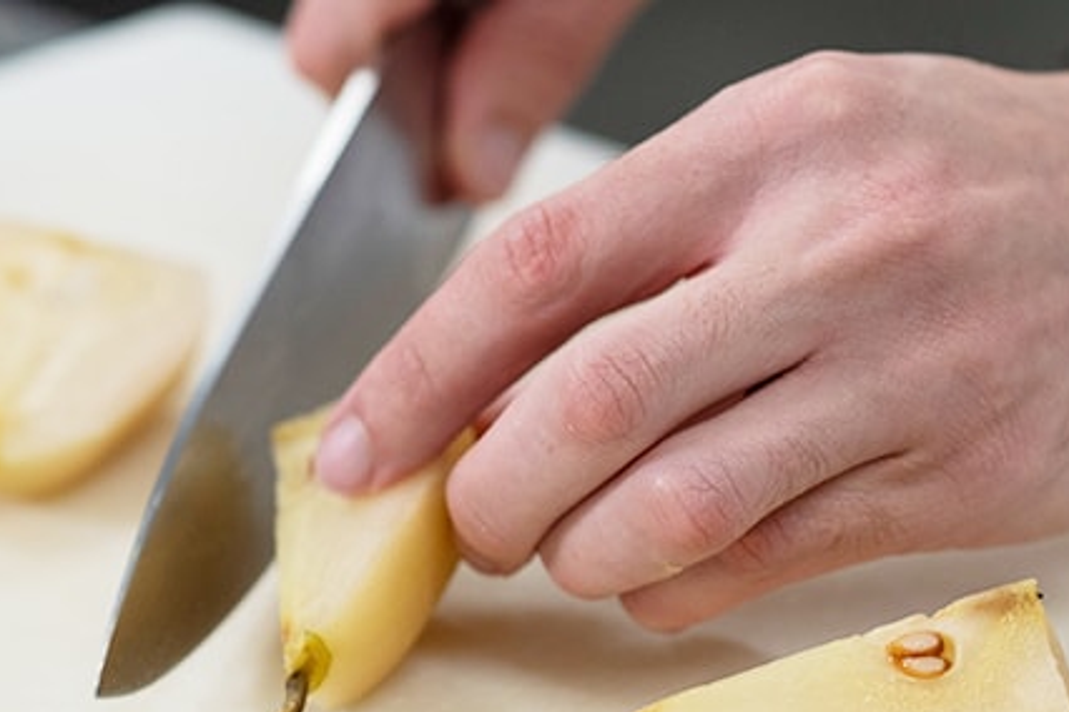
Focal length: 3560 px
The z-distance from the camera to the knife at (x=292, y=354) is 69.2 cm.
